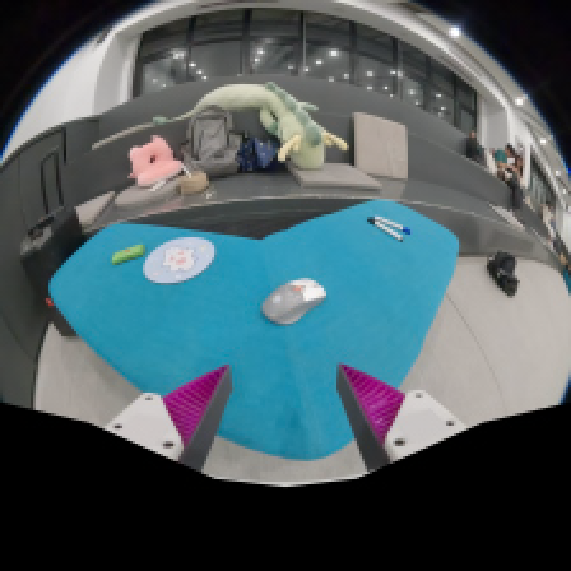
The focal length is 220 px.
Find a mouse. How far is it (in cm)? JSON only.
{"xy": [294, 302], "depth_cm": 38.6}
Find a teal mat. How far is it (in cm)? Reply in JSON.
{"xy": [243, 345], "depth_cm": 35.4}
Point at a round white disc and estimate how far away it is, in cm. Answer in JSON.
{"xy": [179, 258], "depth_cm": 52.3}
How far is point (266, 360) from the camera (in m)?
0.335
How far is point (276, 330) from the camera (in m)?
0.381
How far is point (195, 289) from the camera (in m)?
0.448
